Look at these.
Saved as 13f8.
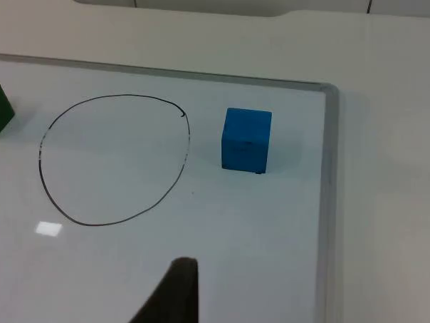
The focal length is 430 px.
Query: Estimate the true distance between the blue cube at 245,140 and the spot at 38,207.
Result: ~22.9 cm.
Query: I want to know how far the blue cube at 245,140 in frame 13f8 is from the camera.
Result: ~44.0 cm.
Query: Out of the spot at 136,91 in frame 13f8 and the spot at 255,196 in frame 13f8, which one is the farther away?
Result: The spot at 136,91 in frame 13f8.
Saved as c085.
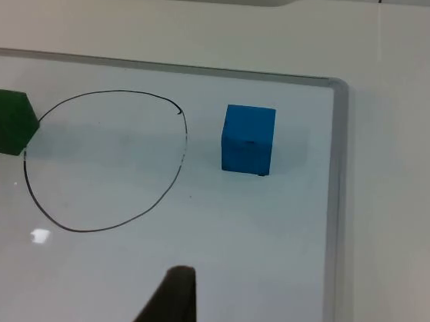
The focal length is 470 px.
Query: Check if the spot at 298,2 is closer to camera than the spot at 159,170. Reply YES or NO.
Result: NO.
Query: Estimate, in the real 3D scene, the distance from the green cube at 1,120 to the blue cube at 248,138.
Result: ~25.1 cm.
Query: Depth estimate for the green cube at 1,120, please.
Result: ~48.1 cm.
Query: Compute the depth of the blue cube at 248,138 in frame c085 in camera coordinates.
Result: ~43.9 cm.
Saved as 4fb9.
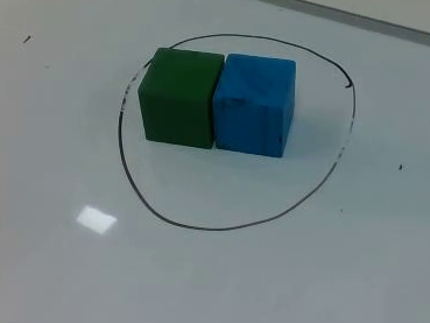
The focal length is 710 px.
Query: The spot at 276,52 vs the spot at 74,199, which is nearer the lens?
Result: The spot at 74,199.
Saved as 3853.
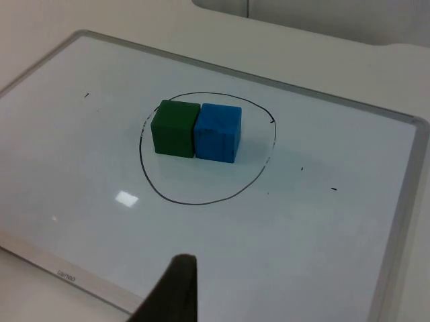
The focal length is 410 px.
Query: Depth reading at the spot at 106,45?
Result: ~69.5 cm.
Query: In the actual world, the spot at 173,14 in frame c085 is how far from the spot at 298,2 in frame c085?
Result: ~18.6 cm.
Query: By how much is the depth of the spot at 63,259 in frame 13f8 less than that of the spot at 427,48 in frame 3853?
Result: 24.7 cm.
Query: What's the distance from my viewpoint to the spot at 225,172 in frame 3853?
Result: ~49.1 cm.
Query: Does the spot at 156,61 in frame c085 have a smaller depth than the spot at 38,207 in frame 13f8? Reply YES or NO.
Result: NO.
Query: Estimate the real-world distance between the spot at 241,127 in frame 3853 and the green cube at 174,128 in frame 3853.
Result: ~11.0 cm.
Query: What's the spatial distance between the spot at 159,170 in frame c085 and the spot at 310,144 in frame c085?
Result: ~16.2 cm.
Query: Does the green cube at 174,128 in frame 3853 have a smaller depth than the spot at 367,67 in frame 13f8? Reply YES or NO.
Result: YES.
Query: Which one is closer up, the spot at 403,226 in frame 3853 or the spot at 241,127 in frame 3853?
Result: The spot at 403,226 in frame 3853.
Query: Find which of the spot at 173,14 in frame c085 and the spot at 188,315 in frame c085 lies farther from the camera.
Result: The spot at 173,14 in frame c085.
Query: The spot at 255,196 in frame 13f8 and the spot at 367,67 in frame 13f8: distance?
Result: ~27.3 cm.
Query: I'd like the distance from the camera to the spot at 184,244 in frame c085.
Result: ~42.3 cm.
